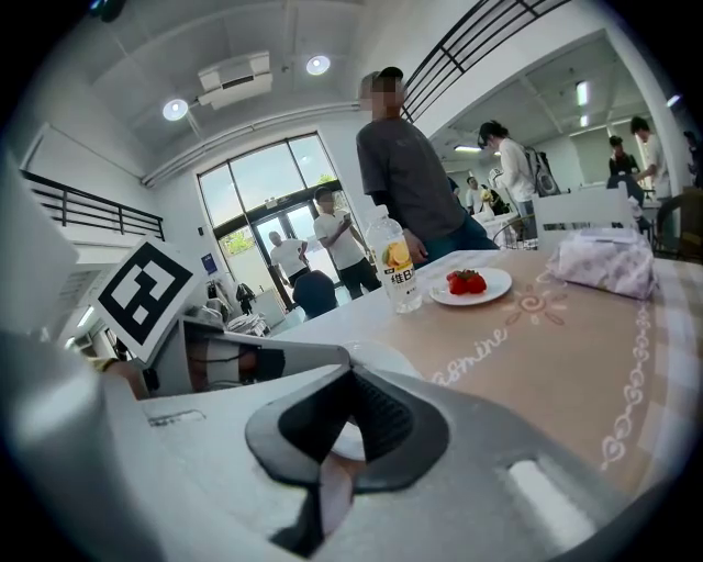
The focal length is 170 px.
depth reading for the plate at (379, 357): 0.20 meters
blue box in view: 0
